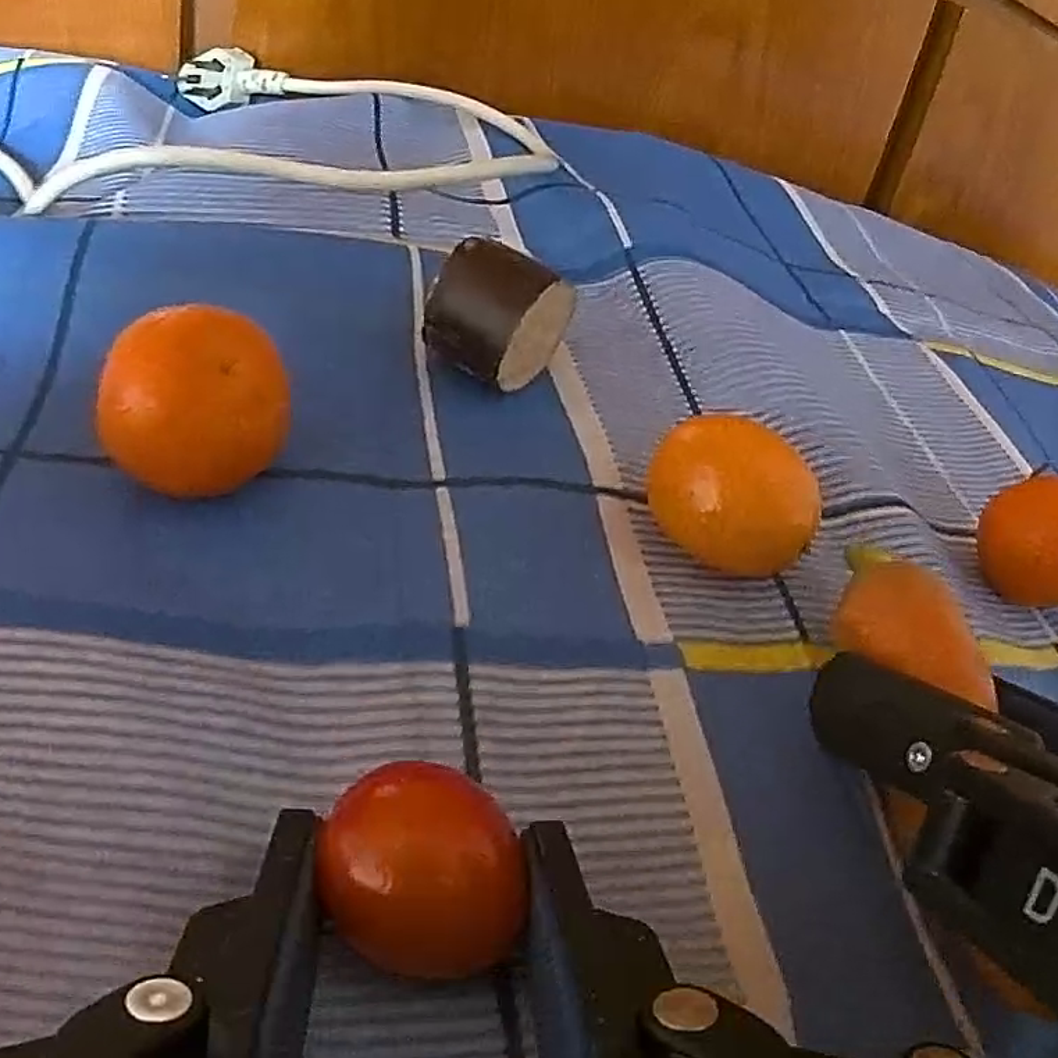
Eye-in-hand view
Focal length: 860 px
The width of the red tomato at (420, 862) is 28 mm.
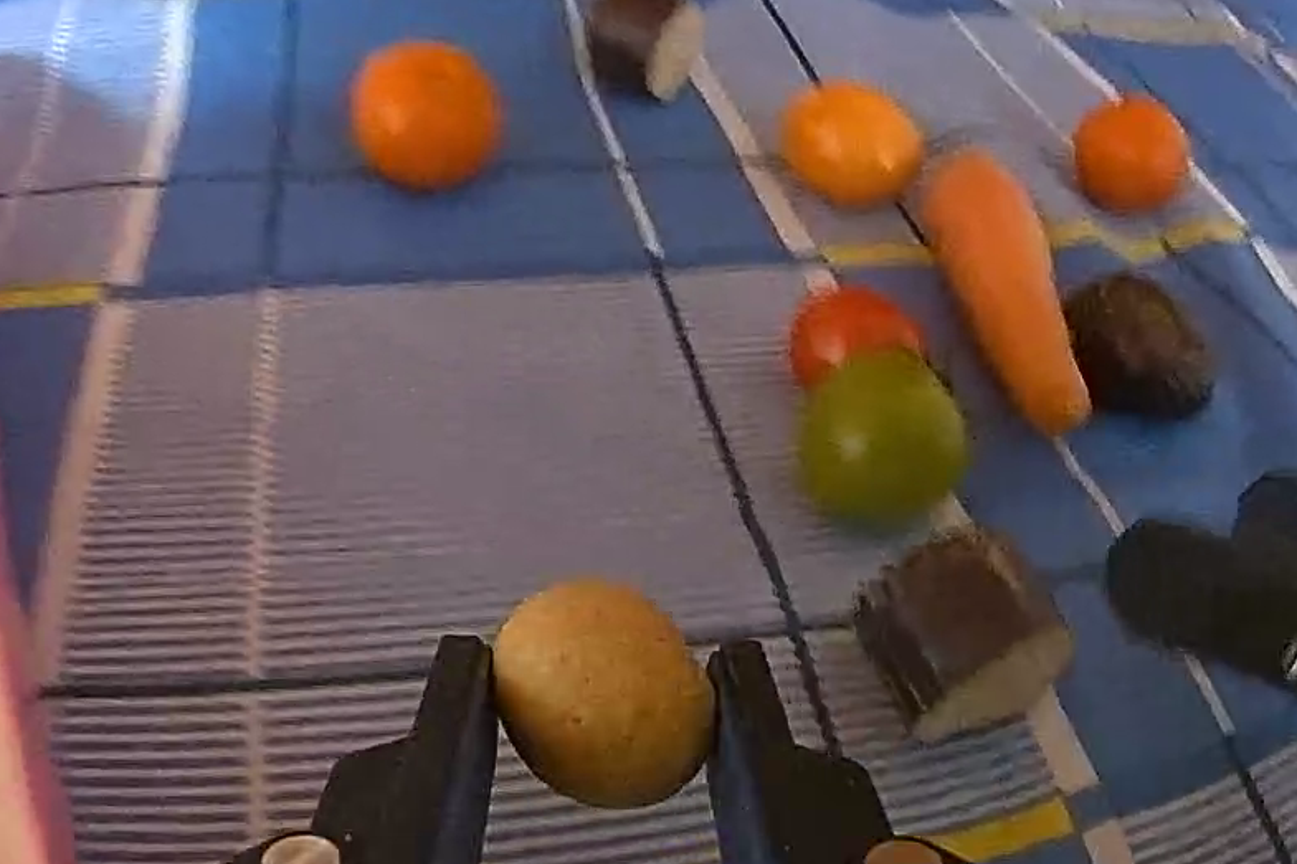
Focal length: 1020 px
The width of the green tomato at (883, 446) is 33 mm.
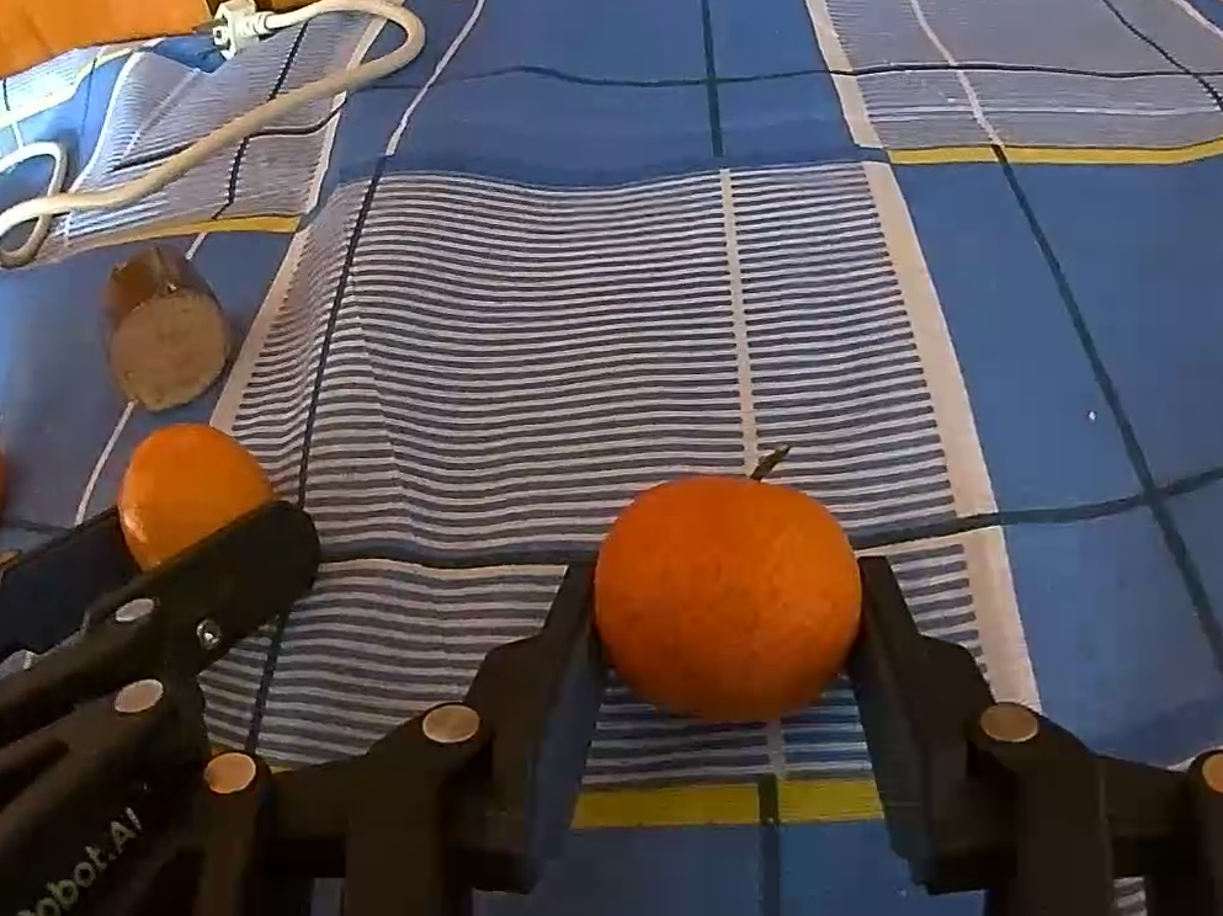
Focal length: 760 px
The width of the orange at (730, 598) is 36 mm.
